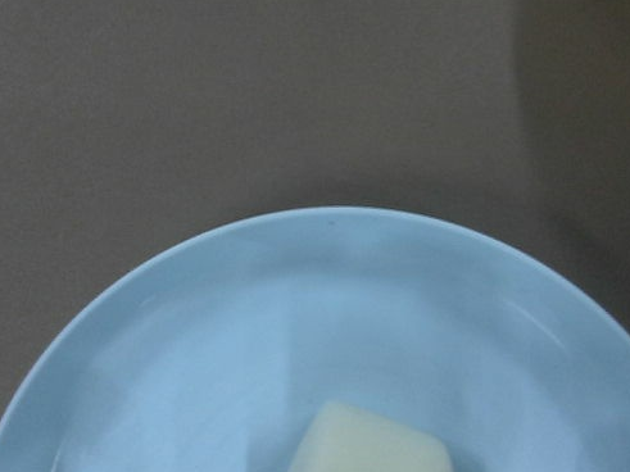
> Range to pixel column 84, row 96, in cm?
The depth is 17.3 centimetres.
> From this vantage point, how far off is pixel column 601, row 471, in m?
Roughly 0.155 metres from the viewpoint.
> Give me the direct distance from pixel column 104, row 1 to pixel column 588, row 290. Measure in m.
0.161 metres or so.
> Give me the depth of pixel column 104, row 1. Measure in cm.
The camera is 17.4 centimetres from pixel column 104, row 1.
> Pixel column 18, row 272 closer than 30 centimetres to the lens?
yes
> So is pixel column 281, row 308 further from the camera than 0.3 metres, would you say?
no
